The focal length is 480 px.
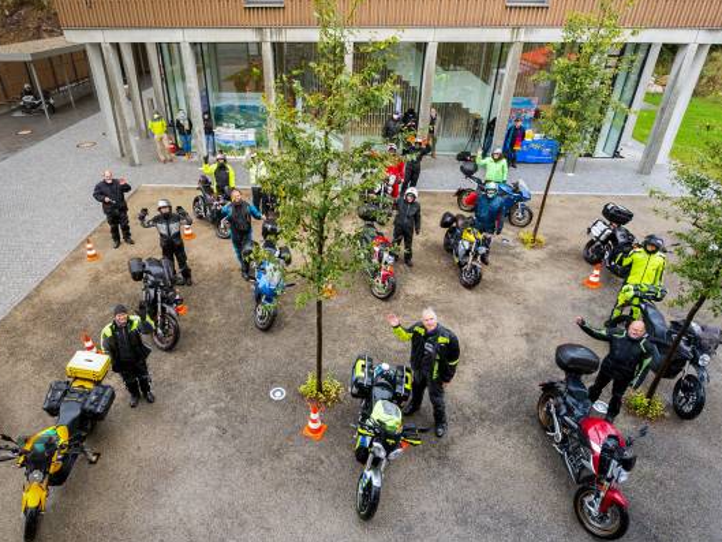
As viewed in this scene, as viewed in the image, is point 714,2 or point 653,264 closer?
point 653,264

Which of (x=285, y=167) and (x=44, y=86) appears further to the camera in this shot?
(x=44, y=86)

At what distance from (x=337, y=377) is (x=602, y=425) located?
3736 millimetres

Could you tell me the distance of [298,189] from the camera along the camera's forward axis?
594 cm

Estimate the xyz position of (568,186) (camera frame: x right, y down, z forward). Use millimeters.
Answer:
(6465, -2686, 15994)

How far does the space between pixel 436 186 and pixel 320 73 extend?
10280 millimetres

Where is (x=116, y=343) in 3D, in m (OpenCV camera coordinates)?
(-3.46, 1.02, 6.40)

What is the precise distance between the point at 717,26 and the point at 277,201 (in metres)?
15.7

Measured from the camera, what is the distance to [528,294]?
10.5m

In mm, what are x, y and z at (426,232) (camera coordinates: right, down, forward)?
(1652, -1005, 12774)

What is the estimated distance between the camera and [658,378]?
761cm

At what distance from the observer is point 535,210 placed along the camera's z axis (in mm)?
14184

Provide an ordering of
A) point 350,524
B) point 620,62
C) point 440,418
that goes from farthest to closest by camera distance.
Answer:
point 620,62
point 440,418
point 350,524

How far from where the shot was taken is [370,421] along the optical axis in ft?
19.0

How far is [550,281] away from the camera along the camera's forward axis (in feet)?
36.1

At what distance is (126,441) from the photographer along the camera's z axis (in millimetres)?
6498

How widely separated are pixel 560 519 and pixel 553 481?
555 millimetres

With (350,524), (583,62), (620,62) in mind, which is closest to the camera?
(350,524)

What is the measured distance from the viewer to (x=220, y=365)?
26.2 ft

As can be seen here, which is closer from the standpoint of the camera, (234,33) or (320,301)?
(320,301)

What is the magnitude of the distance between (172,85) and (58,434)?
15.6m

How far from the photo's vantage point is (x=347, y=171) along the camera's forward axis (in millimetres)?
6089

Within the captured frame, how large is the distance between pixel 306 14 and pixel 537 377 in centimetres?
1207
